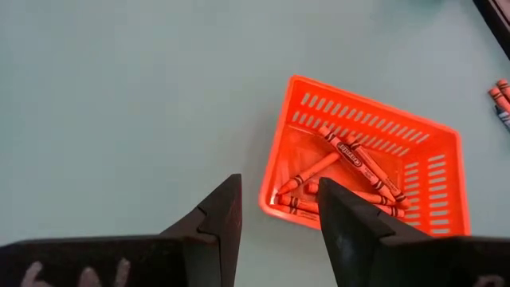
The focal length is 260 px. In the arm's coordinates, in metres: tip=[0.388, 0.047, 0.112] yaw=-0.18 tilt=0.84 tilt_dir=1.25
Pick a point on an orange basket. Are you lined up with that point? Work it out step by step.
Orange basket: at (413, 146)
Where the gripper would land, going straight down: (261, 214)
Error right in the picture ≈ 0.146 m
Error up in the picture ≈ 0.073 m
Picture right, in the arm's axes = (cos(yaw), sin(yaw)) = (cos(-0.18), sin(-0.18)) = (0.984, -0.179)
Picture up, in the arm's axes = (-sin(yaw), cos(yaw)) = (0.179, 0.984)
Move = error right × picture right + error up × picture up = 0.146 × (0.984, -0.179) + 0.073 × (0.179, 0.984) = (0.157, 0.046) m
Target = tip + move = (0.388, 0.047) + (0.157, 0.046) = (0.545, 0.093) m
Length of the move = √(0.157² + 0.046²) = 0.164 m
Lined up (within 0.02 m)? 0.164 ≥ 0.02, so no
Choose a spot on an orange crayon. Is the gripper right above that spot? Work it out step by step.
Orange crayon: at (323, 163)
Where the gripper would land, going straight down: (261, 214)
Error right in the picture ≈ 0.062 m
Error up in the picture ≈ 0.056 m
Picture right, in the arm's axes = (cos(yaw), sin(yaw)) = (cos(-0.18), sin(-0.18)) = (0.984, -0.179)
Picture up, in the arm's axes = (-sin(yaw), cos(yaw)) = (0.179, 0.984)
Move = error right × picture right + error up × picture up = 0.062 × (0.984, -0.179) + 0.056 × (0.179, 0.984) = (0.071, 0.044) m
Target = tip + move = (0.388, 0.047) + (0.071, 0.044) = (0.459, 0.091) m
Length of the move = √(0.071² + 0.044²) = 0.084 m
Lined up (within 0.02 m)? 0.084 ≥ 0.02, so no
